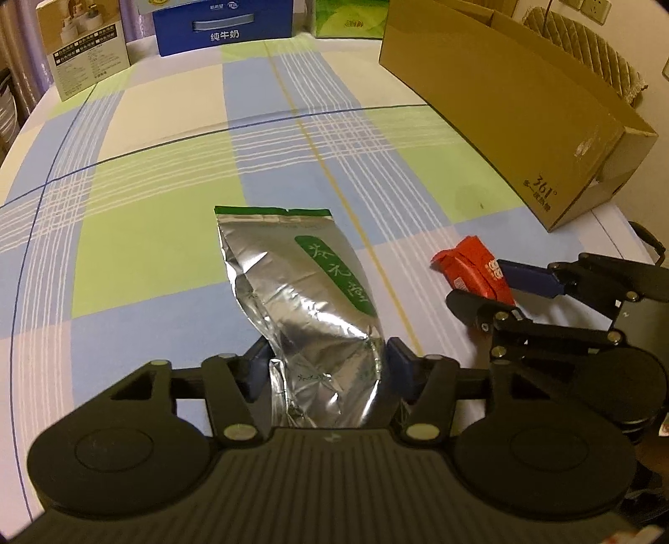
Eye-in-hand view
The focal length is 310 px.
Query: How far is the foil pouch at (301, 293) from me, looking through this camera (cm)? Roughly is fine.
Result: 14 cm
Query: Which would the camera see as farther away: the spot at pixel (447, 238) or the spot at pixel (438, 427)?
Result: The spot at pixel (447, 238)
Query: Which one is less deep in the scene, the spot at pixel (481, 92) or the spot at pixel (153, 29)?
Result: The spot at pixel (481, 92)
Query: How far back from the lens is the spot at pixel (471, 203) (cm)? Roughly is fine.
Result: 25 cm
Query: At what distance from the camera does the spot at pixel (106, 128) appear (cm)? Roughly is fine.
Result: 27 cm
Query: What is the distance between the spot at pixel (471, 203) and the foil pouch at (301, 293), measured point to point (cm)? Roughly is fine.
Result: 19 cm
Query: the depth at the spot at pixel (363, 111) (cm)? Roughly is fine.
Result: 31 cm
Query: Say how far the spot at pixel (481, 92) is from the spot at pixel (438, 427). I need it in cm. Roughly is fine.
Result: 31 cm
